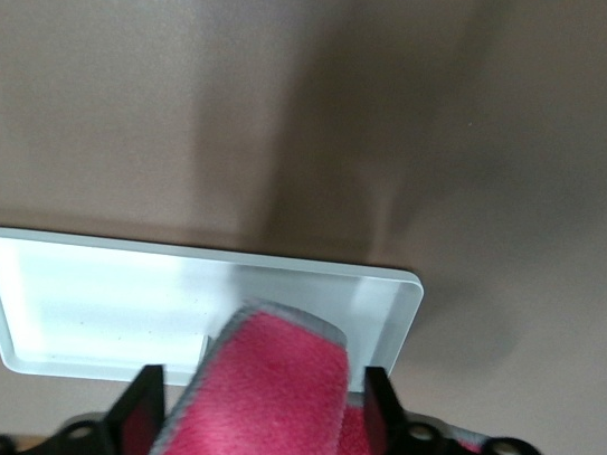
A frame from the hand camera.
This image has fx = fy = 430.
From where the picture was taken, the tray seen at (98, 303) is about 243 mm away.
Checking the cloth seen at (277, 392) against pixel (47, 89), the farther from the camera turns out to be pixel (47, 89).
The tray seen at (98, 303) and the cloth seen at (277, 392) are 143 mm apart.
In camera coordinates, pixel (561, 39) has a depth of 177 mm.
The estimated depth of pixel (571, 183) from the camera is 214 mm.
